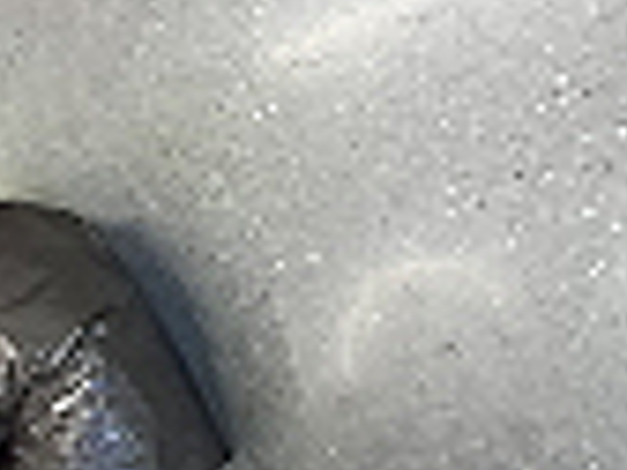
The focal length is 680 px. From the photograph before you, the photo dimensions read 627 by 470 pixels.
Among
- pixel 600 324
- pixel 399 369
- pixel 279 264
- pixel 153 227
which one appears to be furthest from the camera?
pixel 153 227

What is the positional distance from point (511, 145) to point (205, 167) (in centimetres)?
27.3

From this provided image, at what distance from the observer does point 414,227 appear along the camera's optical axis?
0.492 metres

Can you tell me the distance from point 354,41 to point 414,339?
0.229 metres

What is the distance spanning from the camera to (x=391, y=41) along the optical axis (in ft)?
1.596

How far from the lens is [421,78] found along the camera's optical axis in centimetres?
47.7

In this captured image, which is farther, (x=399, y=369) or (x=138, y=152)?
(x=138, y=152)

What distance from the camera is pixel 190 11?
1.925ft

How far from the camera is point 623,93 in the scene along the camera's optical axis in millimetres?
405

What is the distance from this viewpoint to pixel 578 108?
0.420 meters

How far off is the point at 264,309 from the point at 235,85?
189 mm

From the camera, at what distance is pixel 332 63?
51.5 centimetres

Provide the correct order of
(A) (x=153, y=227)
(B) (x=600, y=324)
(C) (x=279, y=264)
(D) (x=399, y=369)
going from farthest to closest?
(A) (x=153, y=227), (C) (x=279, y=264), (D) (x=399, y=369), (B) (x=600, y=324)

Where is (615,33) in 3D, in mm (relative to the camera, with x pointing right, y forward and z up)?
(191, 403, 128)

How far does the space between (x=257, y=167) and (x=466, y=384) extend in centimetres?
24.0

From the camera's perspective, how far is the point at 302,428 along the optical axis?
22.35 inches

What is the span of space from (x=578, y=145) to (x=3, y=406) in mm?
467

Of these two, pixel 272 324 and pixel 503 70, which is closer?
pixel 503 70

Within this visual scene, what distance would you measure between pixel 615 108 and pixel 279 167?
0.863ft

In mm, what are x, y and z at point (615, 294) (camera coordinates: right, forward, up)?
(196, 421, -39)

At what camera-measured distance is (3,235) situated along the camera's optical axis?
0.572 m

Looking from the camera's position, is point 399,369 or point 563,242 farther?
point 399,369

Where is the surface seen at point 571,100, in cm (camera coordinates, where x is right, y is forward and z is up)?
(16.8, 42.2, 8.8)
